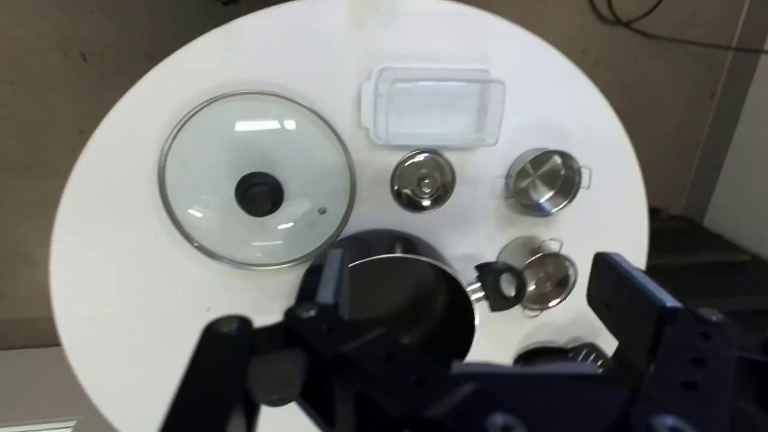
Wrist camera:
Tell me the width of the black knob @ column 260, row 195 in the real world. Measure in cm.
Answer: 5.6
